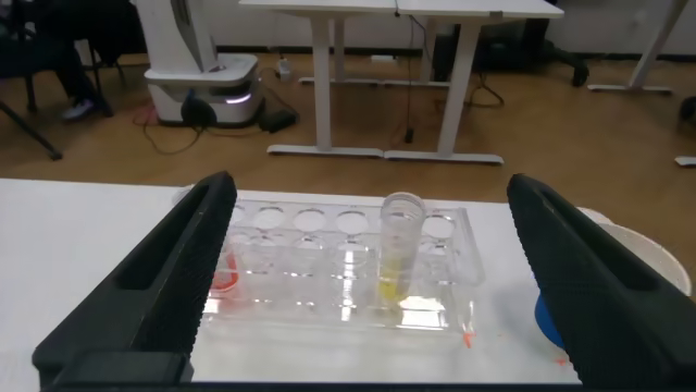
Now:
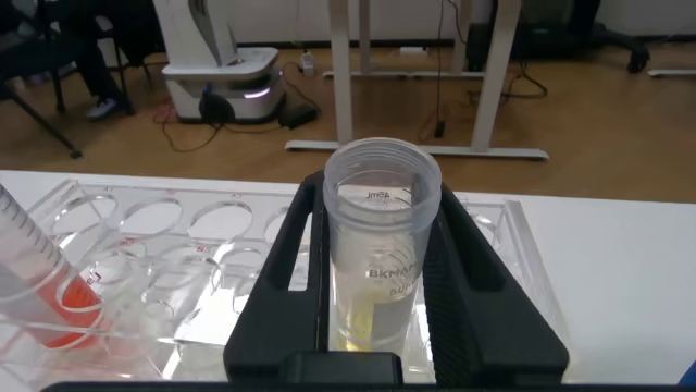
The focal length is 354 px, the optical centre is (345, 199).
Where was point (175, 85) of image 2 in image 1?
[157, 89]
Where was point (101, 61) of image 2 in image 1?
[78, 62]
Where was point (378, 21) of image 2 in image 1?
[353, 29]
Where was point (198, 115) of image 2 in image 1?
[180, 119]
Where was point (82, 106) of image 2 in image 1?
[55, 106]
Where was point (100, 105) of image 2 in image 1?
[77, 106]
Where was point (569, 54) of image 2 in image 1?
[523, 68]
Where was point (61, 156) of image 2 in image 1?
[38, 157]
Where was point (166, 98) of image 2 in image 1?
[145, 100]
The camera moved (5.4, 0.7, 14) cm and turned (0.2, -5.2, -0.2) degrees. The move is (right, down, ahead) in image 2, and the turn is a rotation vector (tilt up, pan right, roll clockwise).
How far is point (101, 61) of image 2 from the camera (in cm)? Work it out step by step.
Same point in image 1: (78, 62)
Lens distortion: small
With the camera's turn undone = (78, 62) rotated by (-0.2, 5.2, 0.2) degrees = (126, 71)
Disparity in x = 126 - 101 = 25 px
Pixels from centre = 126 - 345 = -219 px
Depth = (focal length * move right - pixels from centre * move ahead) / disparity = (354 * 5.4 - (-219) * 14) / 25 = (1911.6 - (-3066)) / 25 = 4977.6 / 25 = 199.1 cm
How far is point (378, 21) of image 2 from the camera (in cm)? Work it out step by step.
Same point in image 1: (353, 29)
Lens distortion: small
With the camera's turn undone = (353, 29) rotated by (-0.2, 5.2, 0.2) degrees = (386, 30)
Disparity in y = 30 - 21 = 9 px, too small to triangulate
Depth by eye ~ 289.8 cm
